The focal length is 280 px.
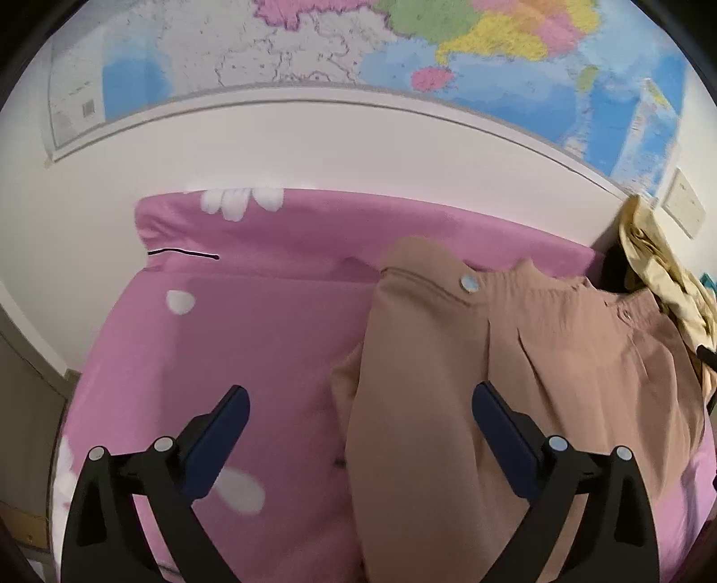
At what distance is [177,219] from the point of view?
0.241m

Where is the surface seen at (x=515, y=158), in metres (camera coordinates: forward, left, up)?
(0.222, -0.161, 0.156)

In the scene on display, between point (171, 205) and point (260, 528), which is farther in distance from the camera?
point (171, 205)

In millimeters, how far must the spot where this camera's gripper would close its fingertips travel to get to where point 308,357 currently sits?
59

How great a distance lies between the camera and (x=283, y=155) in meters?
0.222

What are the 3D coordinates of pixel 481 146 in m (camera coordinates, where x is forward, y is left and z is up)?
(0.216, -0.119, 0.157)

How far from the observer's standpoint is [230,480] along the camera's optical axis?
0.117 metres

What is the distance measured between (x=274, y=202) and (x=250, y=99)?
4.21 inches

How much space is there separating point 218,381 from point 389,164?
231 mm

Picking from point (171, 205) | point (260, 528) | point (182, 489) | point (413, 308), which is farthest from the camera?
point (171, 205)

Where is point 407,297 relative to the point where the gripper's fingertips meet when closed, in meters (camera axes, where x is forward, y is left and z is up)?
(0.034, -0.029, 0.041)

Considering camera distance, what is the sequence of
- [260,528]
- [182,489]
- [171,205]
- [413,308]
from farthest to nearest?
[171,205] > [413,308] > [260,528] > [182,489]

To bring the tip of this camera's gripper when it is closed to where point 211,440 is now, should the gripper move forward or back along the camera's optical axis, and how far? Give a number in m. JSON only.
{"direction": "back", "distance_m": 0.057}

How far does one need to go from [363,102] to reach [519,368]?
233 millimetres

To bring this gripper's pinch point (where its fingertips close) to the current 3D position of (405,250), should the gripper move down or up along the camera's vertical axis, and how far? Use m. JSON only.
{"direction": "up", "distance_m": 0.073}

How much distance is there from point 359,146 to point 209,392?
0.231m

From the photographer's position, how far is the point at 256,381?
161 mm

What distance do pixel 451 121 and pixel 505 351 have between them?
0.667ft

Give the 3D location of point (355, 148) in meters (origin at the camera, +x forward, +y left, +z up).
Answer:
(0.221, 0.004, 0.145)

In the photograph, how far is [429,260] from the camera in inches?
6.90

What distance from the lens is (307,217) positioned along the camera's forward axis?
0.257 m

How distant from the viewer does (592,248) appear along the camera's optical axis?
0.306m

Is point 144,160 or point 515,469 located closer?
point 515,469

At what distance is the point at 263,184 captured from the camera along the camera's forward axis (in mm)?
241

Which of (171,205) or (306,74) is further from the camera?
(171,205)

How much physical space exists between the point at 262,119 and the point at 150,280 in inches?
7.09

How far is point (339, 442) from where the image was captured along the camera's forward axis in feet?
0.465
